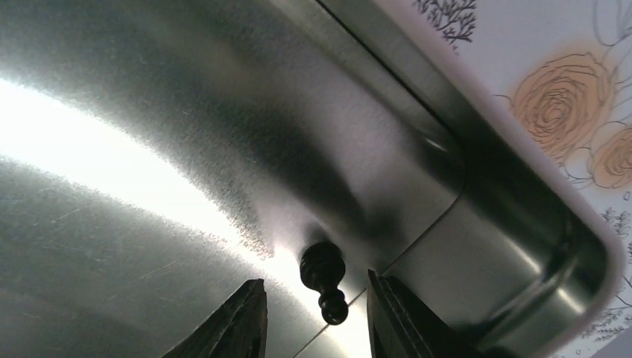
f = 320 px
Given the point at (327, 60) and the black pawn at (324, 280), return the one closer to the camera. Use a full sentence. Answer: Checking the point at (327, 60) against the black pawn at (324, 280), the one with less depth is the point at (327, 60).
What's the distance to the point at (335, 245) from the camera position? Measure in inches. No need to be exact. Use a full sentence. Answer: Looking through the camera, the point at (335, 245) is about 4 in away.
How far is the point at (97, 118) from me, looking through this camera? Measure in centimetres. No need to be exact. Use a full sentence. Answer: The point at (97, 118) sits 8 cm from the camera.
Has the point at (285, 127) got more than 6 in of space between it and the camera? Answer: No.
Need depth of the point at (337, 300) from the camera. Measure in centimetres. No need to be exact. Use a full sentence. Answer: The distance between the lens and the point at (337, 300) is 10 cm.
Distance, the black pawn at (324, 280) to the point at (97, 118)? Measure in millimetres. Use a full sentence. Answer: The Euclidean distance from the black pawn at (324, 280) to the point at (97, 118) measures 80 mm.
